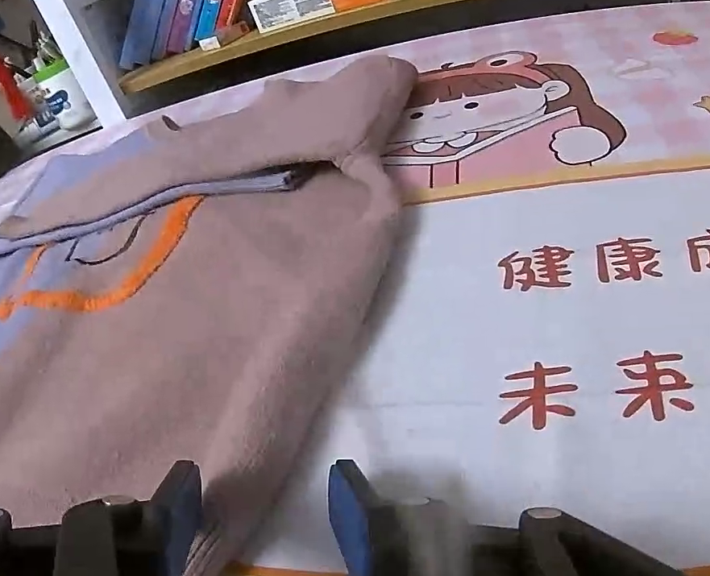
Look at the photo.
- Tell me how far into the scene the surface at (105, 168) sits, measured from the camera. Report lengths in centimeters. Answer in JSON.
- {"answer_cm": 45.4}
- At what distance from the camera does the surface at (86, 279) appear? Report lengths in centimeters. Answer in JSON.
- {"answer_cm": 32.3}
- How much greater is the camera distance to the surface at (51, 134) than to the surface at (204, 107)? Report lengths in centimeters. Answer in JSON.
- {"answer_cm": 21.8}
